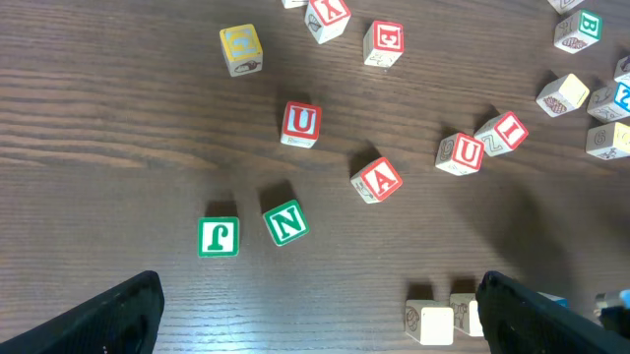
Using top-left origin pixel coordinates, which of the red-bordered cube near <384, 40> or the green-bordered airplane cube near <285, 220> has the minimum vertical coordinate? the red-bordered cube
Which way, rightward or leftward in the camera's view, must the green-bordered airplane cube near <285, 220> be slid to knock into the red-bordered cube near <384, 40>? rightward
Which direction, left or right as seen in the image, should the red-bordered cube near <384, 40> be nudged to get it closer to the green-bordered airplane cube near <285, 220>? left
